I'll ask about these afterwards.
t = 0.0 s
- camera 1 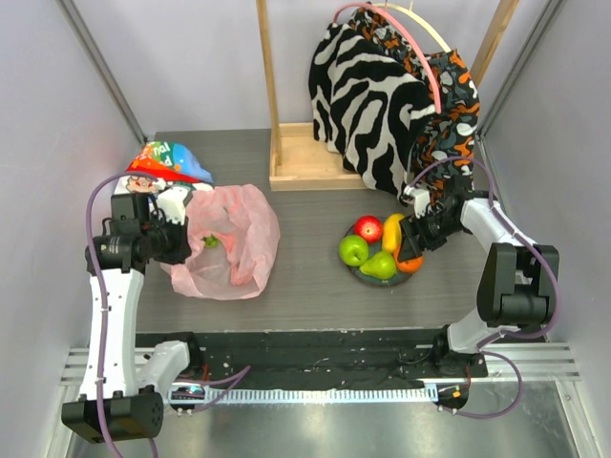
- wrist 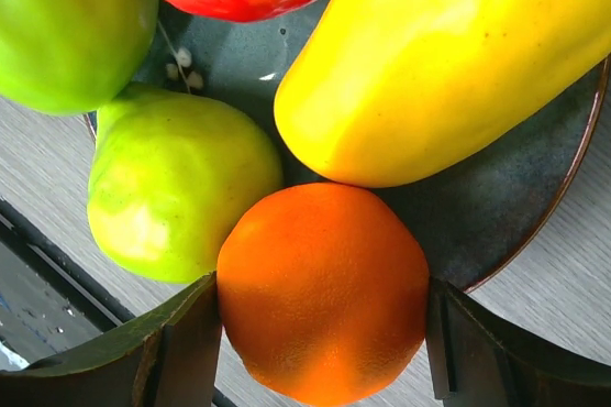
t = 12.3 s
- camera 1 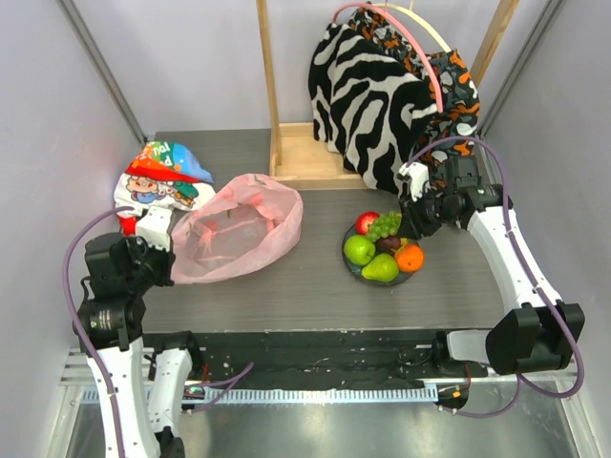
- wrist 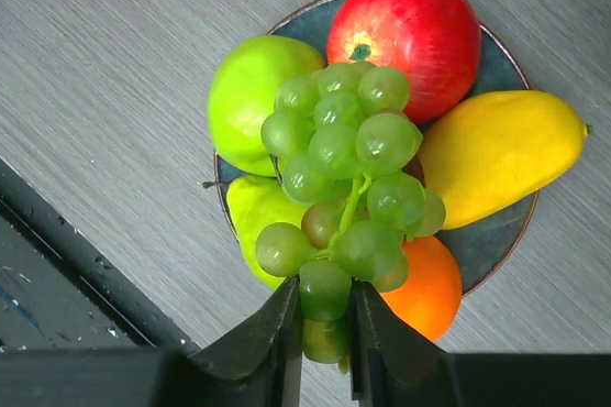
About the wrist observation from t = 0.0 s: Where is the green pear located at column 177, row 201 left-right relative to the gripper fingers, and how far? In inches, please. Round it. left by 2 in
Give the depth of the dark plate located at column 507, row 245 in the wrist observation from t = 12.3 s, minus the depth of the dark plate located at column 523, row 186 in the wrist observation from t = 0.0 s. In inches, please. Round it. 5 in
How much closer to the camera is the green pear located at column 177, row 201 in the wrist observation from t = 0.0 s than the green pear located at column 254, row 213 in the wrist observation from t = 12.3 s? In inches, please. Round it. 4 in
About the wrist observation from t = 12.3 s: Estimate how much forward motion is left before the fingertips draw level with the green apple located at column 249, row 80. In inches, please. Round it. 5 in
